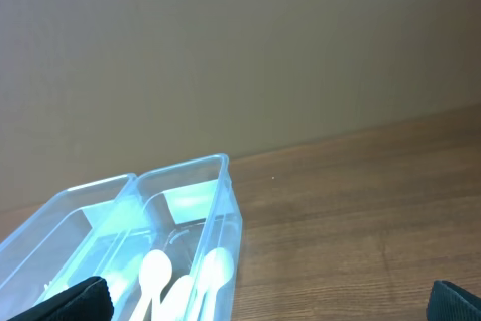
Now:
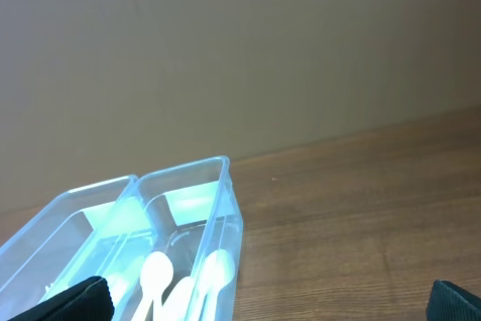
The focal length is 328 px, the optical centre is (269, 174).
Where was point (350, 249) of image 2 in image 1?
[349, 248]
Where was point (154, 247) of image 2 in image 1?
[153, 246]
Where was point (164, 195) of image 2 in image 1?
[163, 193]
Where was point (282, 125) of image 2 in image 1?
[282, 123]
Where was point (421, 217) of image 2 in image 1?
[420, 216]
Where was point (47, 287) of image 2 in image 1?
[46, 285]
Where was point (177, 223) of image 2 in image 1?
[177, 221]
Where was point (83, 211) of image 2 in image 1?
[81, 209]
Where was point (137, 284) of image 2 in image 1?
[136, 282]
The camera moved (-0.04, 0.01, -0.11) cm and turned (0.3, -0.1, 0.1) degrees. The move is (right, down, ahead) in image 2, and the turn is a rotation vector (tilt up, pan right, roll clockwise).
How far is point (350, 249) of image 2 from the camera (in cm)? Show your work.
Same point in image 1: (349, 248)
Lens distortion: small
Corrected for the turn = (349, 248) rotated by (-0.3, 0.1, -0.1) degrees = (350, 250)
Disparity in y = 250 − 249 = 1 px, too small to triangulate
Depth by eye ≈ 36.0 cm
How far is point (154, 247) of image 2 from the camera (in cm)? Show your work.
Same point in image 1: (153, 246)
Lens distortion: small
Corrected for the turn = (153, 246) rotated by (-0.3, 0.1, -0.1) degrees = (154, 248)
Disparity in y = 248 − 247 = 1 px, too small to triangulate
Depth by eye ≈ 46.5 cm
